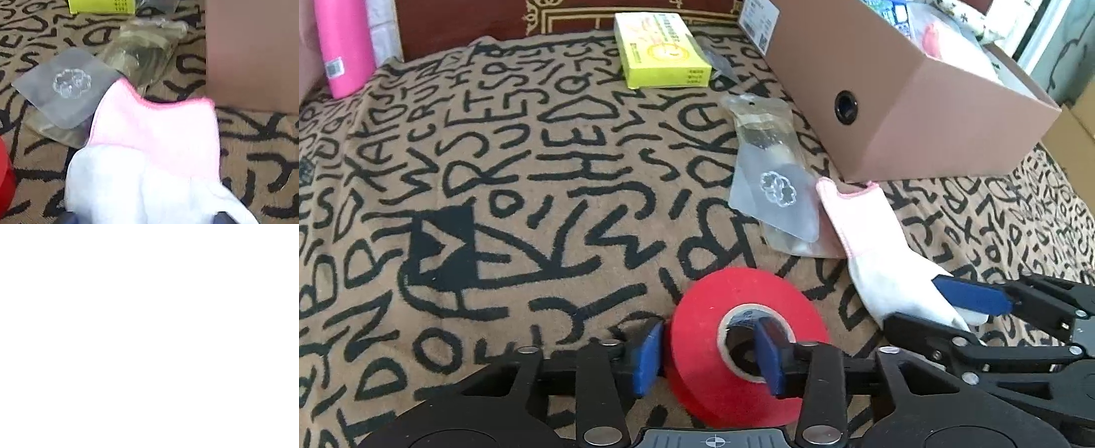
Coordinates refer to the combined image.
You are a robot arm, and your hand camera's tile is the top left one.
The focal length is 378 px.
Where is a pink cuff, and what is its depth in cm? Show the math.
Position in the image: (162, 133)
Edge pixels: (95, 113), (219, 143)
Apparent size = √((219 - 95)² + (143 - 113)²) = 128 px
True size ≈ 6.9 cm
Distance from the camera = focal length · true size / apparent size = 378 · 6.9 / 128 = 20.4 cm
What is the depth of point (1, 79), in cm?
27.2
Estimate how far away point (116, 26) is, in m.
0.325
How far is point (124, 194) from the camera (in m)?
0.148
